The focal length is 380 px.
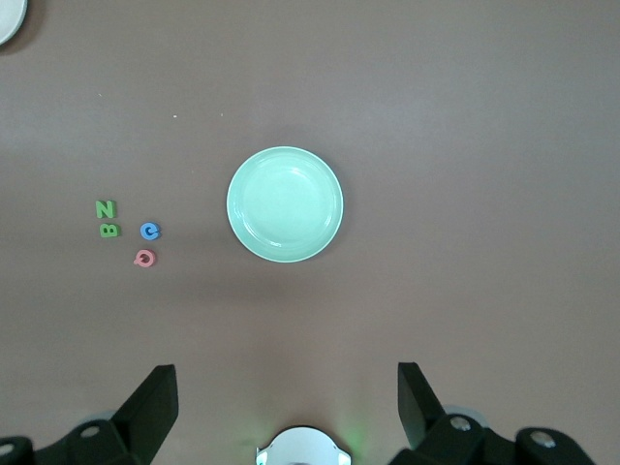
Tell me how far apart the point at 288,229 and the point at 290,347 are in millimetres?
228

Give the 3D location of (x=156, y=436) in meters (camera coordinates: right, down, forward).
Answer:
(-0.054, 0.070, 0.129)

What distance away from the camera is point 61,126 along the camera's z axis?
652mm

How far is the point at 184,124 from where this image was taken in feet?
2.117

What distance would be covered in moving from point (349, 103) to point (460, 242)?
0.312m

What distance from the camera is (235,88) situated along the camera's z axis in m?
0.633

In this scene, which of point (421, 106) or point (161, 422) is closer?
point (161, 422)

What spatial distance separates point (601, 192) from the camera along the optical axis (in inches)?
25.27

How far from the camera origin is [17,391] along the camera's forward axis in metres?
0.750

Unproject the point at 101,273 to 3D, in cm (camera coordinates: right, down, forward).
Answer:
(-39.5, 7.4, 69.8)

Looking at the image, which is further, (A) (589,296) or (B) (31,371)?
(B) (31,371)

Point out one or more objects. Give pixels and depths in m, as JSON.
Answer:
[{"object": "mint plate", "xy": [285, 203], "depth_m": 0.659}]

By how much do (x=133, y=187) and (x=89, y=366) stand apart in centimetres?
37.2

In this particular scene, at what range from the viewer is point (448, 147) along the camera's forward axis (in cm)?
63.8

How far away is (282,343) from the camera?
71.0 cm

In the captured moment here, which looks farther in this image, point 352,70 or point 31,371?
point 31,371

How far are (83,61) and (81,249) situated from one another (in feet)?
1.084

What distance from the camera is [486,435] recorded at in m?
0.103
